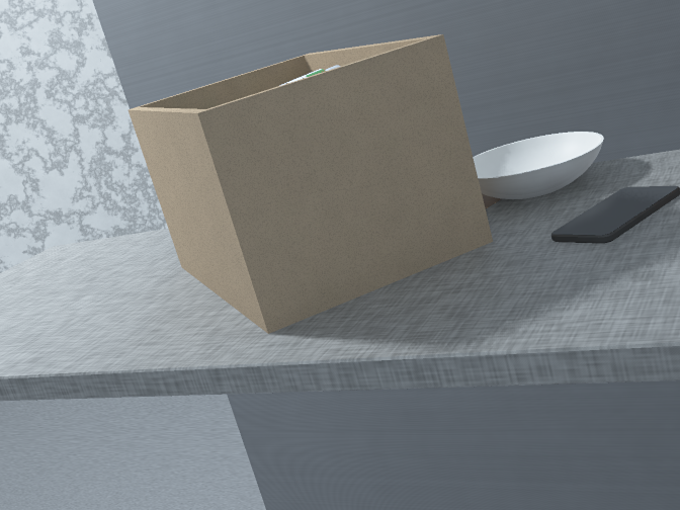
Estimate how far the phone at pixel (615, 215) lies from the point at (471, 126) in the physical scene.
682 mm
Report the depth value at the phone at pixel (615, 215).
894 mm
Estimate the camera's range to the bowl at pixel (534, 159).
1160 mm
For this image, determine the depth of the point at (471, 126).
1550 mm
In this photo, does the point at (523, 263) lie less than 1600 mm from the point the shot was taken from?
Yep
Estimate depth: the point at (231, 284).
946 mm
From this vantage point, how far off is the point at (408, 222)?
905 mm
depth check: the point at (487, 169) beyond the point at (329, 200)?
Yep
